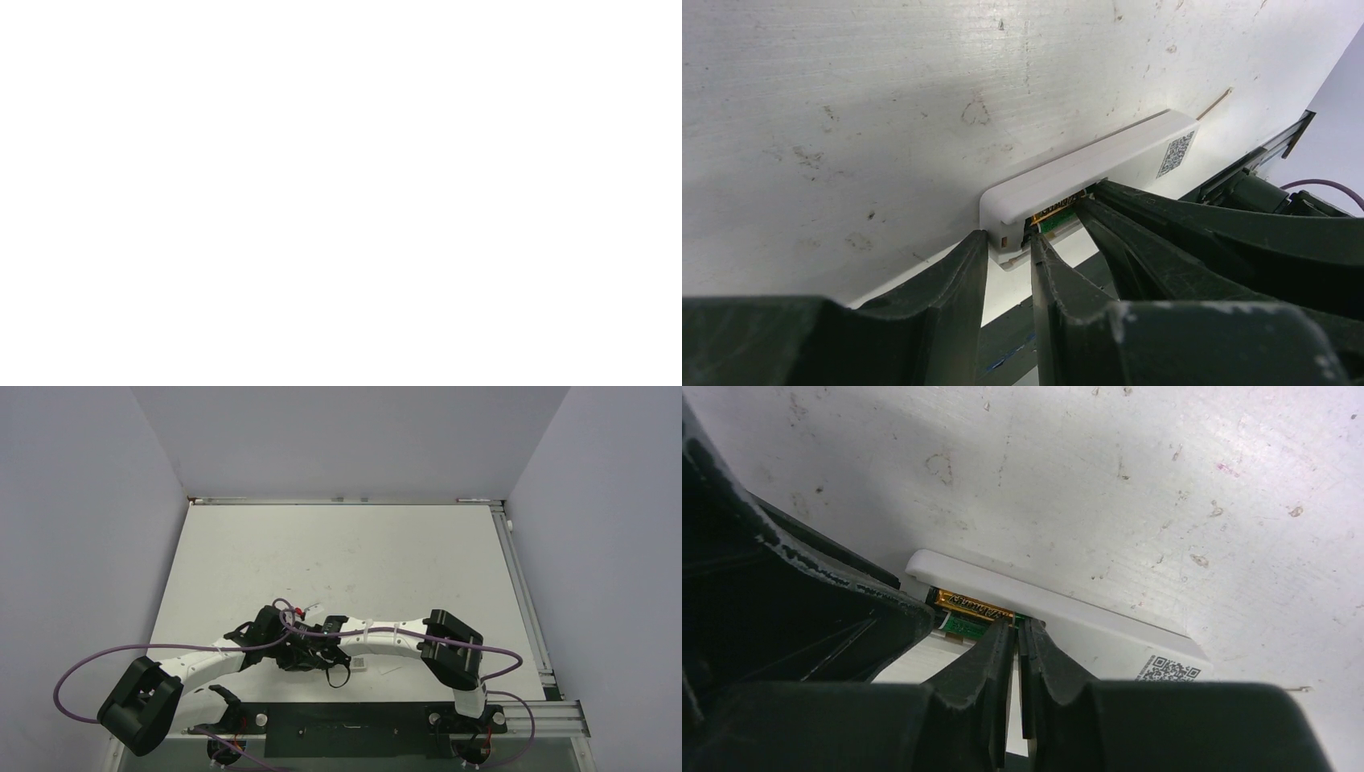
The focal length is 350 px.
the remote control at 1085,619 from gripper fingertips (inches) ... 1.2
